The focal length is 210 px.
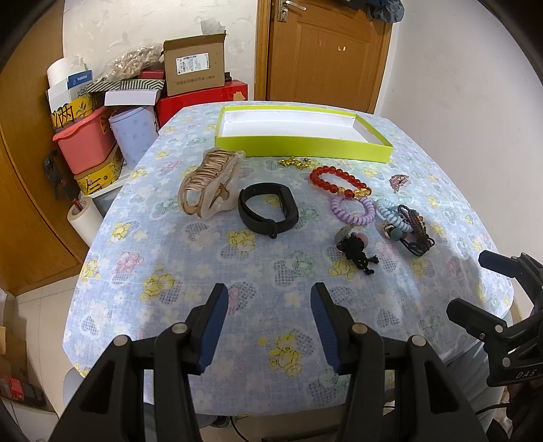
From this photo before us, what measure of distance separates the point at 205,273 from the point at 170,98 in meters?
0.809

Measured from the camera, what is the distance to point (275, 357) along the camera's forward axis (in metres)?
0.123

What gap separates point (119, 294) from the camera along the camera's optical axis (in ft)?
0.463

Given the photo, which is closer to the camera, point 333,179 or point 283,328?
point 283,328

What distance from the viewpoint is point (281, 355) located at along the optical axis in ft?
0.407

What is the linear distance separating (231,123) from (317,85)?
3.106 ft

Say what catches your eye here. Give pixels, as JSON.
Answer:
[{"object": "pink tub", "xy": [87, 139]}, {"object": "wooden door", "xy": [326, 51]}, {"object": "purple coil tie", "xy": [353, 207]}, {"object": "paper roll", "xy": [83, 218]}, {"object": "blue coil tie", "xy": [394, 214]}, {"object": "red bead bracelet", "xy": [338, 180]}]

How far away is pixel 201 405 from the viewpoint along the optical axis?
9.6 centimetres

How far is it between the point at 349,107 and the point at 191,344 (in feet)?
4.931

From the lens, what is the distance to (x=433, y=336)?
0.125 meters

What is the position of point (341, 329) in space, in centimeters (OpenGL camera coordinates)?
(3.0, -3.9, -7.5)

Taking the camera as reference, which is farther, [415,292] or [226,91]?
[226,91]

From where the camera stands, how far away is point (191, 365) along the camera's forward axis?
0.199ft

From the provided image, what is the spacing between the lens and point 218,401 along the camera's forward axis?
99 millimetres

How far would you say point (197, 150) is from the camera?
11.25 inches

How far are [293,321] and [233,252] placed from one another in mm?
76

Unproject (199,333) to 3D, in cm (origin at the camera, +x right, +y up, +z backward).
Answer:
(-2.7, -3.9, -7.2)

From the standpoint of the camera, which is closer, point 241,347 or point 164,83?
point 241,347
